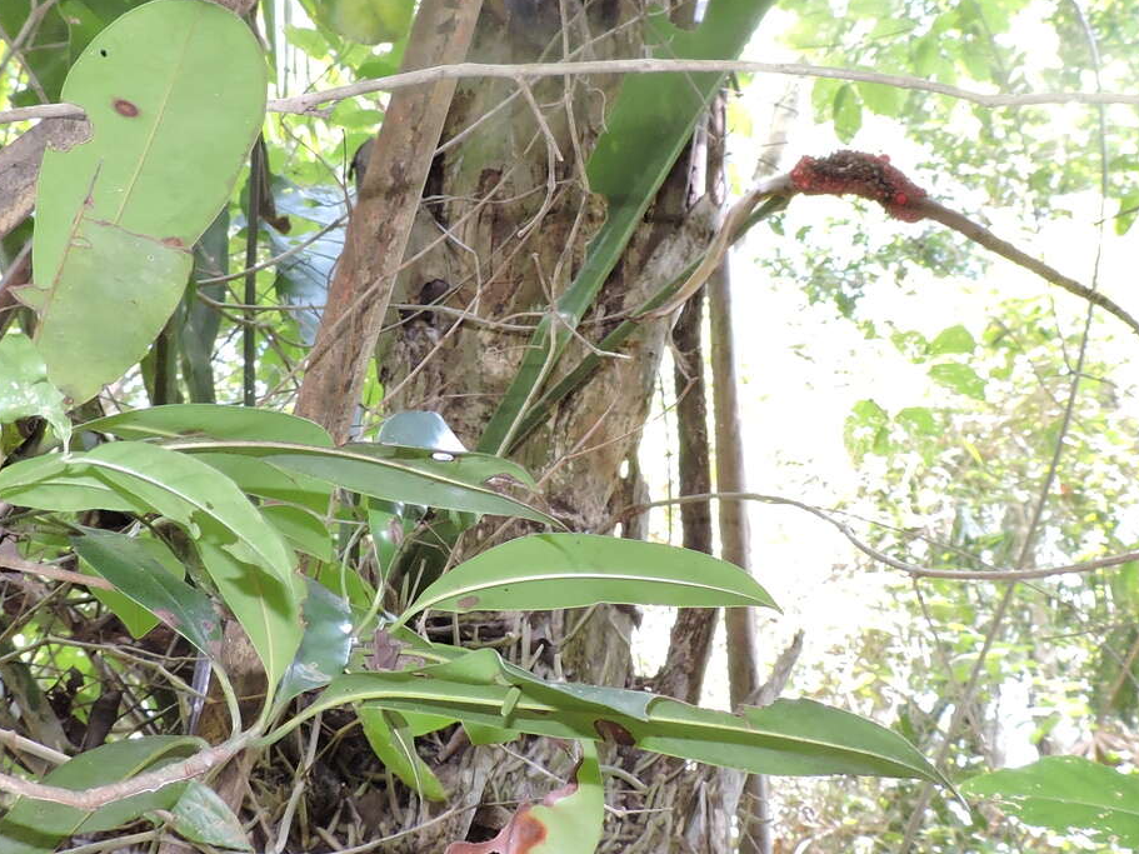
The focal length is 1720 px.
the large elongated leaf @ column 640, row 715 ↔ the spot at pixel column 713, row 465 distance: 72.2 centimeters.
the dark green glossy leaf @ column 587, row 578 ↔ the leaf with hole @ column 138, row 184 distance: 24.0 centimeters.
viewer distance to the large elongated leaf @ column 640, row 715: 66.6 centimeters.
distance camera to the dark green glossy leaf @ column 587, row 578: 69.7 centimeters.
